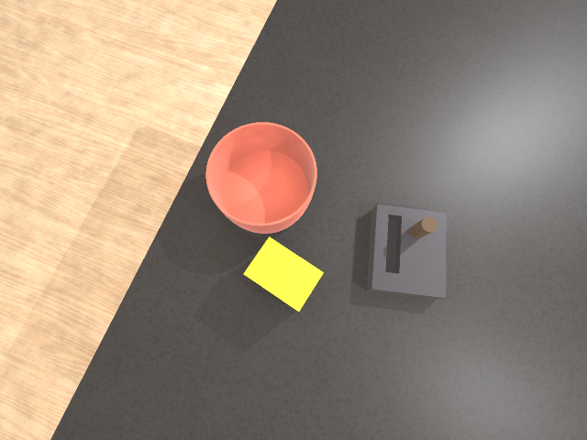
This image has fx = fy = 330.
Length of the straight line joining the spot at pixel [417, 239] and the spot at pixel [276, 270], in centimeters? 16.1 centimetres
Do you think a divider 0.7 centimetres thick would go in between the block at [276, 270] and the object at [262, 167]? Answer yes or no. Yes
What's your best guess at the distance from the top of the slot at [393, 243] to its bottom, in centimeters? 1.6 centimetres
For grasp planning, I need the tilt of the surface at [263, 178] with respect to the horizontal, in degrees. 0 deg
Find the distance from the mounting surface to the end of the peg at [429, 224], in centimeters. 3.5 centimetres
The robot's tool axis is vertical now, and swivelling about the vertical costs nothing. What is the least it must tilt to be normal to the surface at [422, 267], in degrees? 0 deg
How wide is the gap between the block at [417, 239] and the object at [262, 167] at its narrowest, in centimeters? 7.4 centimetres
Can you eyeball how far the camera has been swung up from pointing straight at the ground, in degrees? 14 deg
